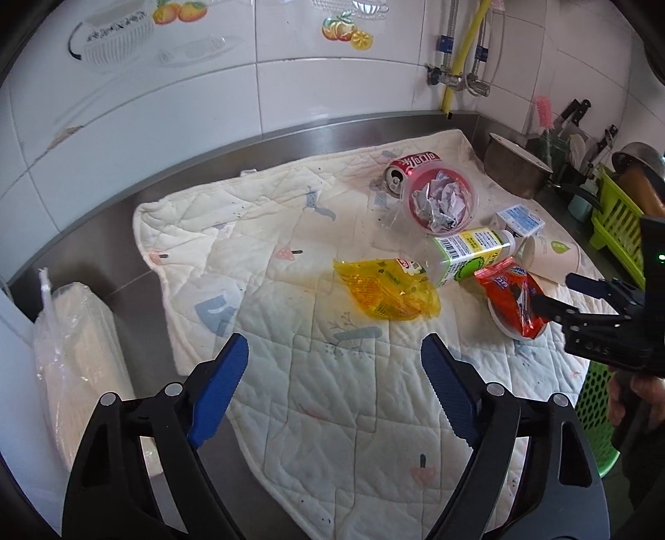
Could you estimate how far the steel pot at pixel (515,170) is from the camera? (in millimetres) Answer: Maybe 432 millimeters.
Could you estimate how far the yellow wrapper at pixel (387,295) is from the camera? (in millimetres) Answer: Maybe 246 millimeters.
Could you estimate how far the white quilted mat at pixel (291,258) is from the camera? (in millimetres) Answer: Maybe 314 millimeters.
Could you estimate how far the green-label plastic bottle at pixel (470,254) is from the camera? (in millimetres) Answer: Maybe 258 millimeters.
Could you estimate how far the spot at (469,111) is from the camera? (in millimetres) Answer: Maybe 551 millimeters.
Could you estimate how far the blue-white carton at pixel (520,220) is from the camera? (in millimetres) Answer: Maybe 330 millimeters.
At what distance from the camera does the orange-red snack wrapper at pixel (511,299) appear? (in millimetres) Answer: Maybe 231 millimeters.
